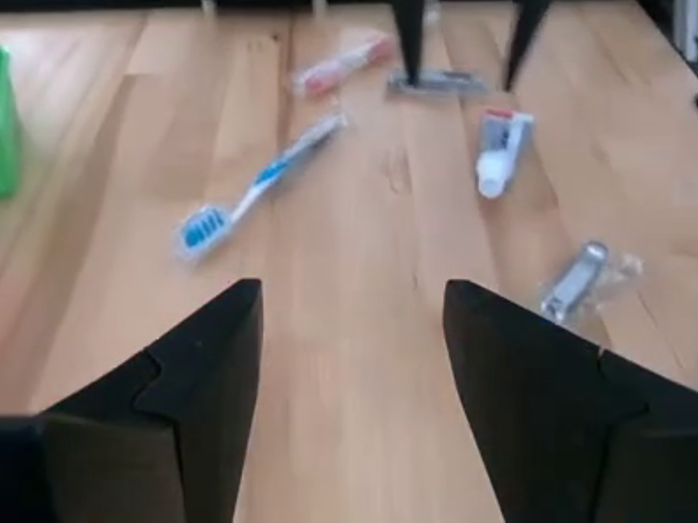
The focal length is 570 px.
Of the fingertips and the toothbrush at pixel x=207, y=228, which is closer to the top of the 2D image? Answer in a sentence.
The toothbrush at pixel x=207, y=228 is closer to the top edge than the fingertips.

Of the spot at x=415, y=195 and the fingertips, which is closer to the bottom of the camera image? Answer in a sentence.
The fingertips are closer to the bottom edge than the spot at x=415, y=195.

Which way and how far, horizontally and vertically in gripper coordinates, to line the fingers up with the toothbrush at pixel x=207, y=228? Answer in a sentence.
In the gripper's own frame, pointing the fingers straight at the toothbrush at pixel x=207, y=228 calls for a shift of 0.069 m left and 0.072 m down.

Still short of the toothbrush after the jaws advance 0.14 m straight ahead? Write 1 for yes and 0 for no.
1

